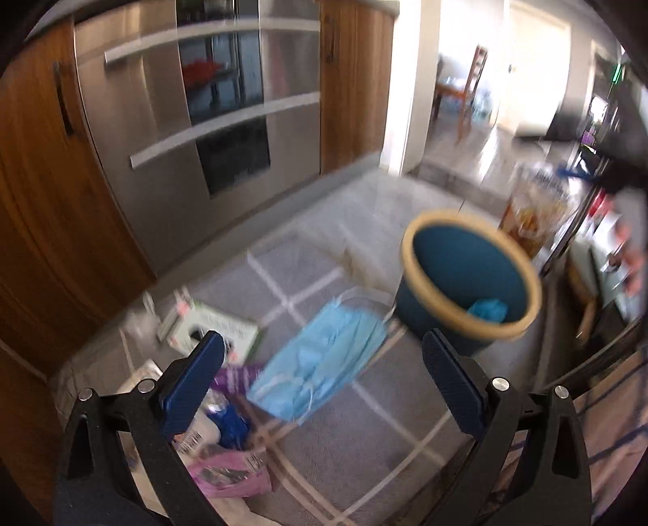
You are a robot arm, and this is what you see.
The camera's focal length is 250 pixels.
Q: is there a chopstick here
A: Nope.
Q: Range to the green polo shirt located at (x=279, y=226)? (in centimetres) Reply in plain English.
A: This photo doesn't show any green polo shirt.
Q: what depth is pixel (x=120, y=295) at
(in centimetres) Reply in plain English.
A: Pixel (x=120, y=295) sits about 43.4 cm away.
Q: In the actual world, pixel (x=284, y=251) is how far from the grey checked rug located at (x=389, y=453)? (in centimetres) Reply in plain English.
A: Around 31.9 cm.
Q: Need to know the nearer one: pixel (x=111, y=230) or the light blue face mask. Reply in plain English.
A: The light blue face mask, it seems.
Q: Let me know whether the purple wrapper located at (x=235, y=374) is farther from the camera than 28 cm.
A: Nope.
